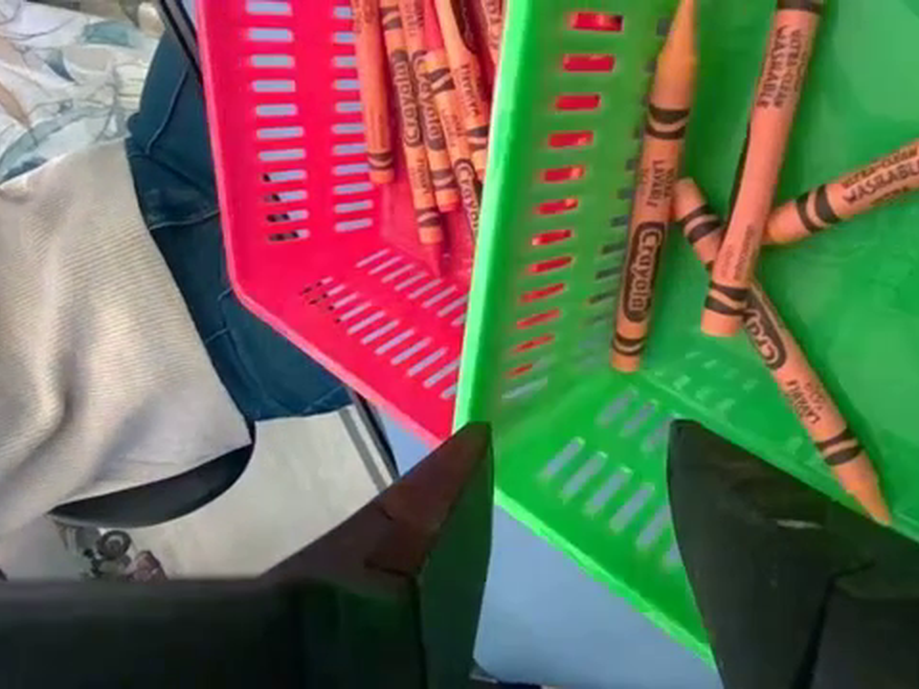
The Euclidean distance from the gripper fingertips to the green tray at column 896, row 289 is 7.4 cm.
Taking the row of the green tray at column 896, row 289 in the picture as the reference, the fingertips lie below it.
